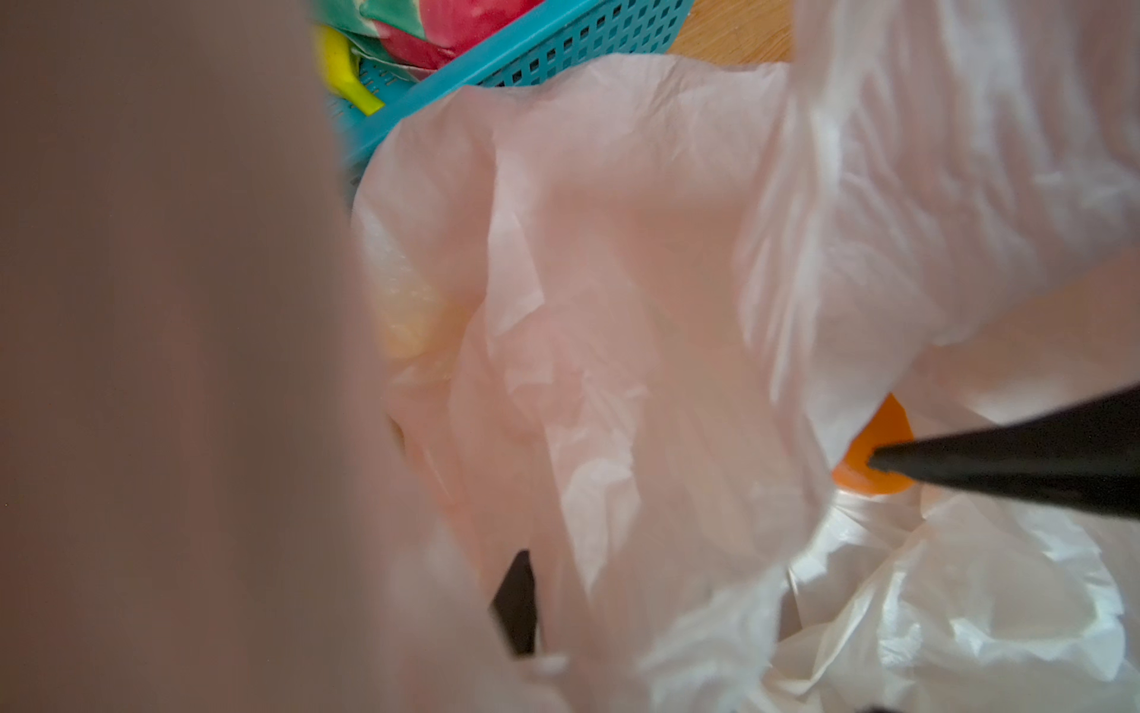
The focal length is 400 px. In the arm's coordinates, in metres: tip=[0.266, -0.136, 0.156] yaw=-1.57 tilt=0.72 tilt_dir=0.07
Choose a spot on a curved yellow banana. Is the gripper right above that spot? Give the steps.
Curved yellow banana: at (338, 63)
Spot straight below the gripper: (575, 574)
Offset right in the picture ≈ -0.159 m
Offset up in the picture ≈ 0.257 m
Picture right, in the arm's axes = (cos(yaw), sin(yaw)) = (cos(-1.57), sin(-1.57)) = (0.001, -1.000)
Picture up, in the arm's axes = (-sin(yaw), cos(yaw)) = (1.000, 0.001)
Move = offset right × picture right + offset up × picture up = -0.159 × (0.001, -1.000) + 0.257 × (1.000, 0.001) = (0.257, 0.159) m
New position = tip + move = (0.266, -0.136) + (0.257, 0.159) = (0.523, 0.023) m
Length of the move = √(0.257² + 0.159²) = 0.302 m
Lined up (within 0.02 m)? 0.302 ≥ 0.02, so no
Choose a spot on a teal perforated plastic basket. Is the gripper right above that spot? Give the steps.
Teal perforated plastic basket: at (572, 31)
Spot straight below the gripper: (575, 574)
Offset right in the picture ≈ -0.005 m
Offset up in the picture ≈ 0.239 m
Picture right, in the arm's axes = (cos(yaw), sin(yaw)) = (cos(-1.57), sin(-1.57)) = (0.001, -1.000)
Picture up, in the arm's axes = (-sin(yaw), cos(yaw)) = (1.000, 0.001)
Move = offset right × picture right + offset up × picture up = -0.005 × (0.001, -1.000) + 0.239 × (1.000, 0.001) = (0.239, 0.005) m
New position = tip + move = (0.266, -0.136) + (0.239, 0.005) = (0.505, -0.131) m
Length of the move = √(0.239² + 0.005²) = 0.239 m
Lined up (within 0.02 m)? 0.239 ≥ 0.02, so no
